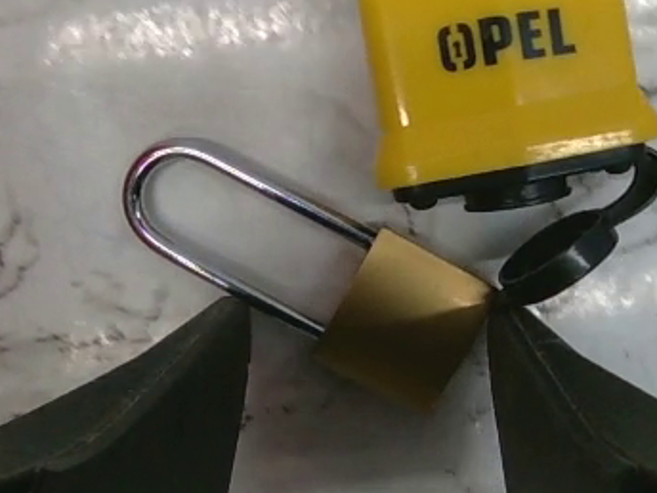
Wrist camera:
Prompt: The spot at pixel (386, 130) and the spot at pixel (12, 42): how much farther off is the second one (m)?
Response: 0.023

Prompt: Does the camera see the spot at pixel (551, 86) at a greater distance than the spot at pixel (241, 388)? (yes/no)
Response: No

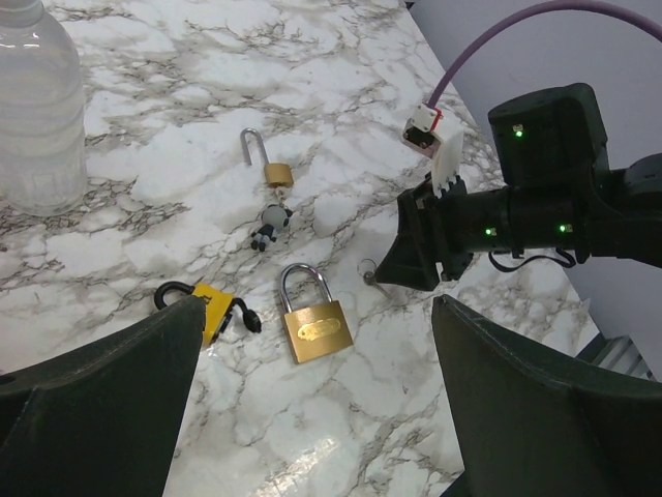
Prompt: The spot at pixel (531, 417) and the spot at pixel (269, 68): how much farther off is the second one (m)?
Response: 0.462

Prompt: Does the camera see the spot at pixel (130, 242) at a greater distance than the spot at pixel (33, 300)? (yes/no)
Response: Yes

